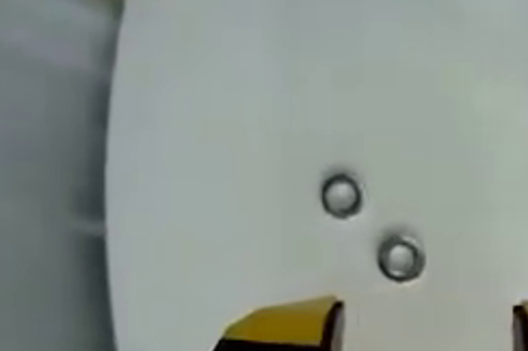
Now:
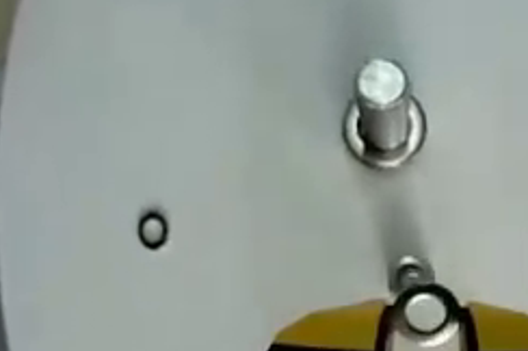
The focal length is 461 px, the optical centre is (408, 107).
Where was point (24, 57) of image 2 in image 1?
[148, 2]
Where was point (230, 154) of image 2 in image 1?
[436, 112]
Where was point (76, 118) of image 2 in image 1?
[227, 68]
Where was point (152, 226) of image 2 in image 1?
[340, 191]
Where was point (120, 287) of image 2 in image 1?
[288, 264]
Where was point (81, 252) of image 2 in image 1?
[232, 224]
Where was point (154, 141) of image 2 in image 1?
[338, 96]
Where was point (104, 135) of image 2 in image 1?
[268, 88]
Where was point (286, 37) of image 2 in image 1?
out of view
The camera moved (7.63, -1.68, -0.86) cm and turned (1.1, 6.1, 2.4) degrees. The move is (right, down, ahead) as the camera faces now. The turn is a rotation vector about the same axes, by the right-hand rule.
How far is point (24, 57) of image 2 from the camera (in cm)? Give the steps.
Same point in image 1: (148, 2)
Lens distortion: too large to triangulate
Depth ~ 22.7 cm
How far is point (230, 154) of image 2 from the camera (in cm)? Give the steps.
Same point in image 1: (436, 112)
Lens distortion: too large to triangulate
Depth ~ 20.9 cm
